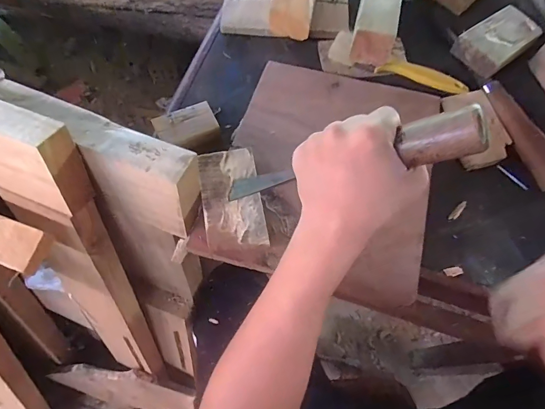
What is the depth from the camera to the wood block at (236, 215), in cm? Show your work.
Opposite edges: (223, 151), (240, 252)
True span across the line of sight ≈ 10.6 cm
Span in pixels = √((240 - 223)² + (252 - 151)²) = 102 px
Focal length ≈ 380 px
Depth = focal length × true span / span in pixels = 380 × 10.6 / 102 = 39.5 cm
